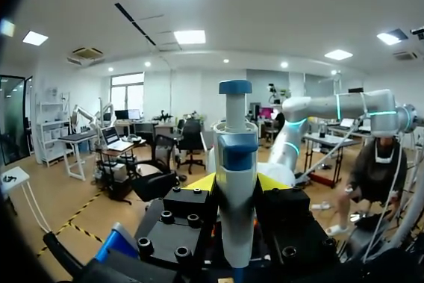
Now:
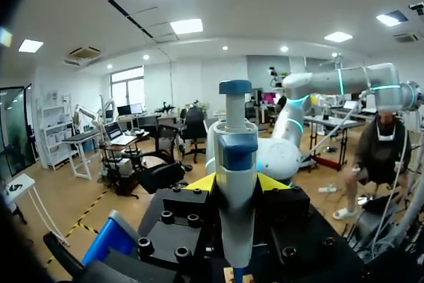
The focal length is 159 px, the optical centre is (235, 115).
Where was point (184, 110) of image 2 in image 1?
[181, 121]
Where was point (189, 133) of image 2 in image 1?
[185, 144]
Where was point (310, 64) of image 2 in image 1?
[309, 81]
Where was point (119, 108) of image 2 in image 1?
[116, 112]
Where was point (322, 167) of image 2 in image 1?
[316, 184]
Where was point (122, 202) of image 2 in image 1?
[115, 207]
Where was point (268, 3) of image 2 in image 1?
[271, 19]
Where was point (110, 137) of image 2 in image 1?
[107, 141]
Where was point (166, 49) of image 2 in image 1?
[167, 58]
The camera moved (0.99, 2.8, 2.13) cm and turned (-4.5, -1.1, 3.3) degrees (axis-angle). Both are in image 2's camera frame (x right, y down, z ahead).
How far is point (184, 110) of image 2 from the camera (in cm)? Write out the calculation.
Match in image 1: (181, 121)
Lens distortion: small
Without the rotation = (181, 121) rotated by (4.5, 1.1, -3.3) degrees = (184, 112)
Shift in y = 112 - 110 = 2 px, too small to triangulate
Depth by eye ≈ 259.0 cm
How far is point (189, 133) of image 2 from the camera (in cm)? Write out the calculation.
Match in image 1: (185, 144)
Lens distortion: small
Without the rotation = (185, 144) rotated by (4.5, 1.1, -3.3) degrees = (190, 134)
Shift in x = 190 - 189 = 1 px, too small to triangulate
Depth by eye ≈ 290.1 cm
